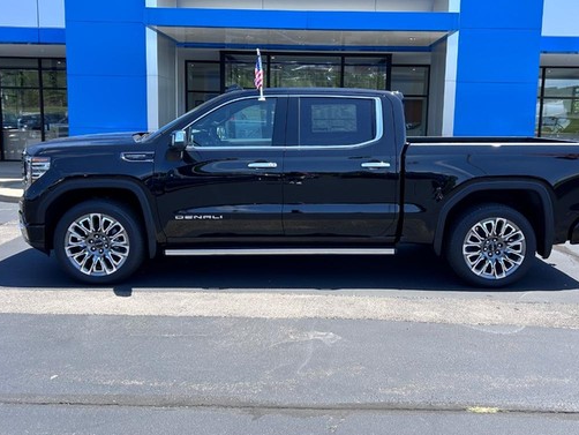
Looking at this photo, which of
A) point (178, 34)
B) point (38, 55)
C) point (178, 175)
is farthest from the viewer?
point (38, 55)

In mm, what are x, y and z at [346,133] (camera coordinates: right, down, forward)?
(589, -867, 5593)

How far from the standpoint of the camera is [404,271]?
20.6 feet

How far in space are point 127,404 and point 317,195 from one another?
2808 mm

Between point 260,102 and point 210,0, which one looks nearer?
point 260,102

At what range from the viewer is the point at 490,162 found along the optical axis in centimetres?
543

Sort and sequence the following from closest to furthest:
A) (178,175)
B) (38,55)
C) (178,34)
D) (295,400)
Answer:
1. (295,400)
2. (178,175)
3. (178,34)
4. (38,55)

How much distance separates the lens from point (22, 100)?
56.6 feet

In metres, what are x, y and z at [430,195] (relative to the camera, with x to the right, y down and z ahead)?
(1.43, -0.22, 5.51)

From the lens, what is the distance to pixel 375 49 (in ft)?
49.0

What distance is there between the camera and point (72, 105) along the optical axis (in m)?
13.3

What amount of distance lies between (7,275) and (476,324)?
483cm

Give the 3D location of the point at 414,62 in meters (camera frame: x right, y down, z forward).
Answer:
(3.74, -4.61, 16.07)

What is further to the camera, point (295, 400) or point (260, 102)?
point (260, 102)

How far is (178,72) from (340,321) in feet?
42.1

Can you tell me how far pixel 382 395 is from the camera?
3513 mm

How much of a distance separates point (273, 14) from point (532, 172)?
8.30m

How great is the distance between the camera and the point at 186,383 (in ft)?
12.0

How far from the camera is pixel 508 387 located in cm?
361

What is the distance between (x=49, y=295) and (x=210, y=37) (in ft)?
32.8

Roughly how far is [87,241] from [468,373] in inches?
150

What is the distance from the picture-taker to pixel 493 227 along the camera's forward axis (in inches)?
218

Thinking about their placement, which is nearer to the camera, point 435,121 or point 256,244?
point 256,244
